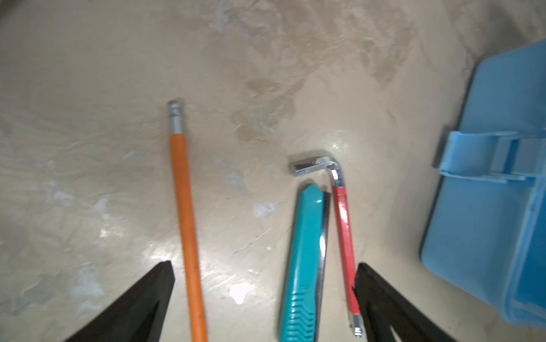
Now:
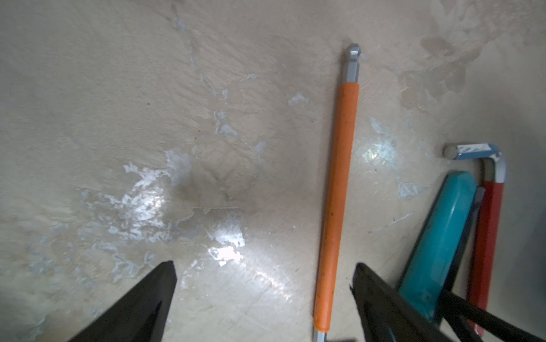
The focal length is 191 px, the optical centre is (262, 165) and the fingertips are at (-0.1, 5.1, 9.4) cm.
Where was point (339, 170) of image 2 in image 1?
[181, 210]
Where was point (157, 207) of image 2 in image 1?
out of view
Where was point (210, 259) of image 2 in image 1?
[69, 317]
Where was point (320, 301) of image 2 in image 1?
[193, 328]
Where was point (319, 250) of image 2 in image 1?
[186, 279]
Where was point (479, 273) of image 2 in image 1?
[346, 262]
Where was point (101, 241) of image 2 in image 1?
out of view
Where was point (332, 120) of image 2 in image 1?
[172, 166]
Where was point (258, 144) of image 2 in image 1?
[98, 202]
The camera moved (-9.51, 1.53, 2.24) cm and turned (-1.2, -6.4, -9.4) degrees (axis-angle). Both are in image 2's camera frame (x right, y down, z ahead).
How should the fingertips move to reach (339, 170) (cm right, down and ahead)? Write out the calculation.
Match in image 1: (181, 210)
Lens distortion: small
With the camera's turn undone = (181, 210) rotated by (1.2, 6.4, 9.4) degrees = (200, 193)
Disparity in x = 200 − 339 = -139 px
Pixels from centre = 200 − 262 = -62 px
Depth = (focal length × move right − pixels from centre × move ahead) ÷ disparity = (191 × (-9.51) − (-62) × 2.24) ÷ (-139) = (-1816.41 − (-138.88)) ÷ (-139) = -1677.53 ÷ (-139) = 12.1 cm
Right of the camera = (x − centre x) × depth ÷ focal length = (339 − 262) × 12.1 ÷ 191 = 4.9 cm
Down from the camera = (y − centre y) × depth ÷ focal length = (170 − 165) × 12.1 ÷ 191 = 0.3 cm
Offset = (right, down, depth) − fingertips = (4.9, 0.3, 12.1) − (-0.1, 5.1, 9.4) = (5.0, -4.8, 2.7) cm
Would closing now pinch that exact spot? no
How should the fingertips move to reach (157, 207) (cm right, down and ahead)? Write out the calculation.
Match in image 1: out of view, so can't triangulate
Depth by eye ≈ 11.2 cm
Right of the camera ≈ -6.1 cm
Down from the camera ≈ 2.3 cm
Offset = (right, down, depth) − fingertips = (-6.1, 2.3, 11.2) − (-0.1, 5.1, 9.4) = (-6.0, -2.8, 1.8) cm
Would closing now pinch that exact spot? no
